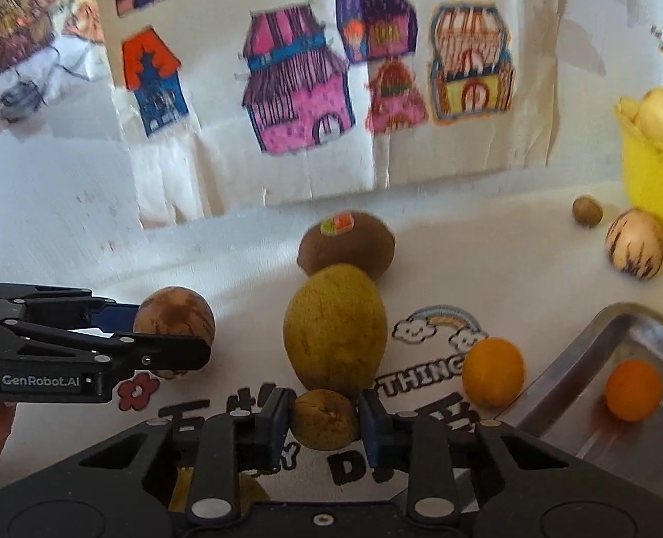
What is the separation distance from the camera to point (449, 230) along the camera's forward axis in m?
0.304

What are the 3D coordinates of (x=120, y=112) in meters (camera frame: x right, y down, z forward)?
(-0.156, -0.122, 0.237)

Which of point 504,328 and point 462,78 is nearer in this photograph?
point 504,328

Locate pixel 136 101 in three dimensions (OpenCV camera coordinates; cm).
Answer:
(-14.2, -12.7, 23.5)

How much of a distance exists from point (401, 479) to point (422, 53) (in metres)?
0.280

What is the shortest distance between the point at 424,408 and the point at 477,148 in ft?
0.751

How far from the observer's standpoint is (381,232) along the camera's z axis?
24.3 centimetres

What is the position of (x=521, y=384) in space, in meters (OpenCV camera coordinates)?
(0.092, 0.054, 0.162)

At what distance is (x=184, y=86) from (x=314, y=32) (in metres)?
0.099

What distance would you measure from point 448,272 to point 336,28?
0.634 feet

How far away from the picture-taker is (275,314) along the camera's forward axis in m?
0.253

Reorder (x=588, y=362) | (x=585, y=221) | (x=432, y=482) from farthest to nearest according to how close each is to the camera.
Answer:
(x=585, y=221) > (x=588, y=362) > (x=432, y=482)

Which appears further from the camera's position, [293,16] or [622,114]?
[622,114]

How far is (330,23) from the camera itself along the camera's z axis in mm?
228

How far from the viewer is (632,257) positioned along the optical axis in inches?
8.52

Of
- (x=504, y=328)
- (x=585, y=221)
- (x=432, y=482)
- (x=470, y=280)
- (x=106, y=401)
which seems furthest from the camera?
(x=585, y=221)

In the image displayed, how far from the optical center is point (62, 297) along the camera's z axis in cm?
19.4

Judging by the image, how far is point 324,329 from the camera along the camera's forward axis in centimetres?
17.3

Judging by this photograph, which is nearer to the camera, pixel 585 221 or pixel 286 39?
pixel 286 39

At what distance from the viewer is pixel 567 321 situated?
0.211m

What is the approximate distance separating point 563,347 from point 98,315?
0.286 meters

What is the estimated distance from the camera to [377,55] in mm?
245

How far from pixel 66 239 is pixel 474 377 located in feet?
1.104
